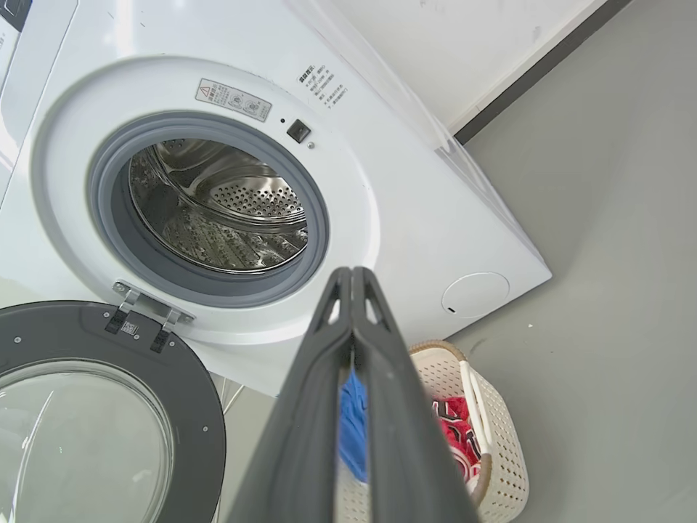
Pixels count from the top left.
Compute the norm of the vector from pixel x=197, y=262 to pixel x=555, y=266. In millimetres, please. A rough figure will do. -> about 662 mm
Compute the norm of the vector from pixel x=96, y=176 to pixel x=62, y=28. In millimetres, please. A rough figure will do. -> about 185 mm
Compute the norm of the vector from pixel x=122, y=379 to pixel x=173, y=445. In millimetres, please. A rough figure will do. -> about 132 mm
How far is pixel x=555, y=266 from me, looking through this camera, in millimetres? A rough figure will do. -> about 644 mm
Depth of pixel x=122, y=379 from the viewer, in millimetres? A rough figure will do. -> about 545 mm
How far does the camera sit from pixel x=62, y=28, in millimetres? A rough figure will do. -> about 349 mm
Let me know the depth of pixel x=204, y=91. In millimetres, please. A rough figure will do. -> about 408 mm
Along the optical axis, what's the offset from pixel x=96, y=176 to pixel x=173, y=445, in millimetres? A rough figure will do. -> about 85 mm
